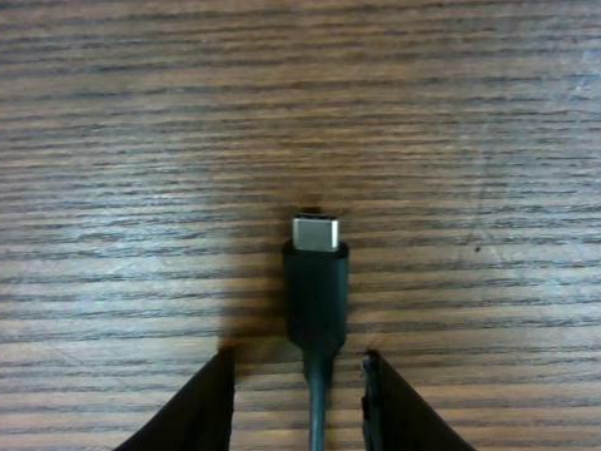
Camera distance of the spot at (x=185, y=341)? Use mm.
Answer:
94 mm.
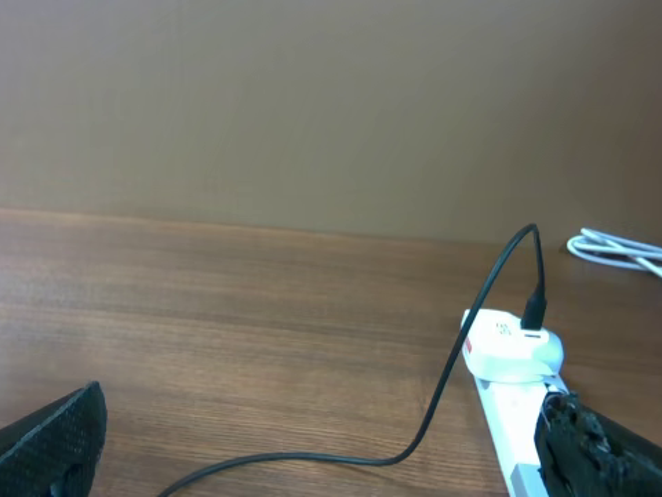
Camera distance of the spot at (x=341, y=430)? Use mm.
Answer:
323 mm.
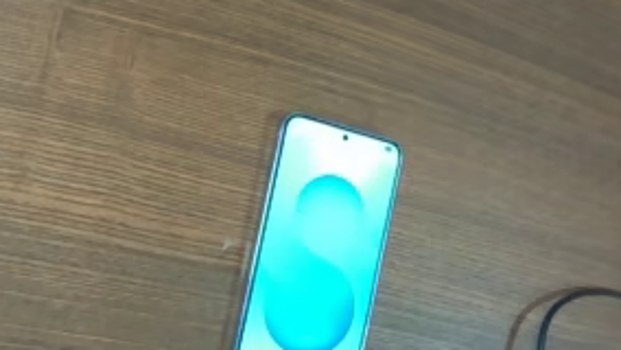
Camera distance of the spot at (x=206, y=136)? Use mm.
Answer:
356 mm.
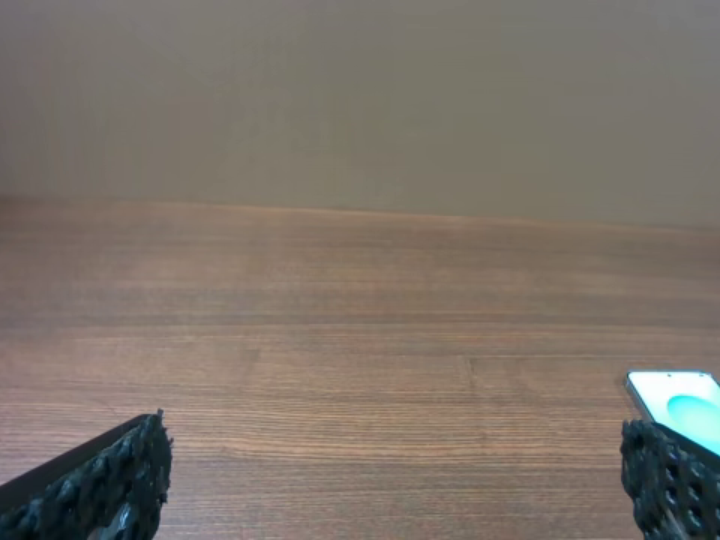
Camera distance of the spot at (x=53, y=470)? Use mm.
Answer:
74 mm.
